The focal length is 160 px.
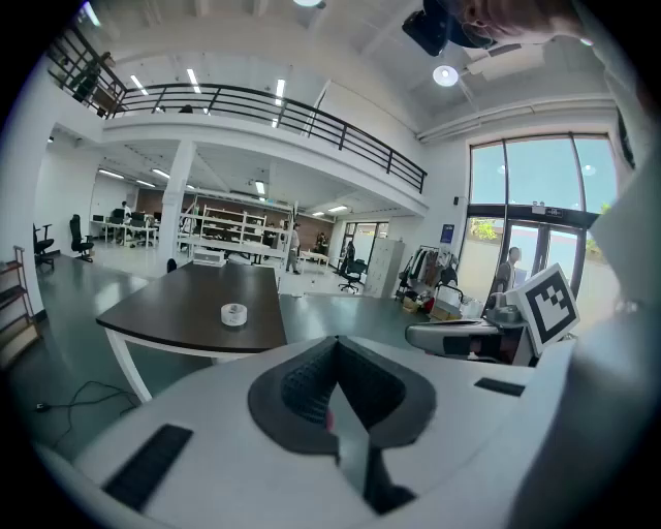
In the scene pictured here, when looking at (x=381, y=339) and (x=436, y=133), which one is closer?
(x=381, y=339)

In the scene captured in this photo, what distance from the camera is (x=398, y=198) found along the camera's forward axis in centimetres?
378.3

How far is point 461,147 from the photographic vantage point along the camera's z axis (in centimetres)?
307.5

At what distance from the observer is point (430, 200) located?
406.9cm

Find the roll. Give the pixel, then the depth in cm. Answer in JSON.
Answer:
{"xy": [234, 314], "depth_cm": 59.6}

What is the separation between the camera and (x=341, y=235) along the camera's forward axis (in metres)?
6.555

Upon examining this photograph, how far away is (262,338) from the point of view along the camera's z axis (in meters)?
0.567

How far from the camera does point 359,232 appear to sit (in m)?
6.462

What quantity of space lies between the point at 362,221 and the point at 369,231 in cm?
53.9

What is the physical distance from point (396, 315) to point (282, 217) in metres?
5.946

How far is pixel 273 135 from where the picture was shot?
224.4 cm

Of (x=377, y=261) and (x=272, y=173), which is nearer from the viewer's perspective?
(x=272, y=173)

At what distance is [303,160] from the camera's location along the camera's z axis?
265.9cm

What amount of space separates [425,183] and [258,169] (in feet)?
16.395

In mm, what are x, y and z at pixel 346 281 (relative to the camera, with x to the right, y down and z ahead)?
(522, 775, 6017)

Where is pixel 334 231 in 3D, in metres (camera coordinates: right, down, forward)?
(0.044, -1.305, 6.722)

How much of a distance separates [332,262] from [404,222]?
3.383 metres

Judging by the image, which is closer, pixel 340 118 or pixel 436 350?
pixel 436 350
